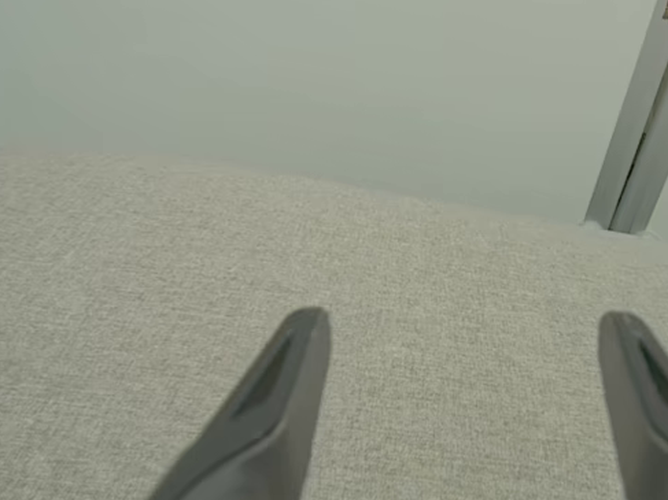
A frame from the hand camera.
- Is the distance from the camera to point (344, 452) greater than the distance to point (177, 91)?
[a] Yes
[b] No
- b
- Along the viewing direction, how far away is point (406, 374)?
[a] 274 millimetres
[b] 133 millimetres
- a
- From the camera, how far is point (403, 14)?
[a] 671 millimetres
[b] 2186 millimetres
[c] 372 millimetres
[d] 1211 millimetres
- a
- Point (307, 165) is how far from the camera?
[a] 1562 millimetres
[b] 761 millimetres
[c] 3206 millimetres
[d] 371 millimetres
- b
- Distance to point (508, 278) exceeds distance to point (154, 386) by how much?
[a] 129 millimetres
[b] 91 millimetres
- b
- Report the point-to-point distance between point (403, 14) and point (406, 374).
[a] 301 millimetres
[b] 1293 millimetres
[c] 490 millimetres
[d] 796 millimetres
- c
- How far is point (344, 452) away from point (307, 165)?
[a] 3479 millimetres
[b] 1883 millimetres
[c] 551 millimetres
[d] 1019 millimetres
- c
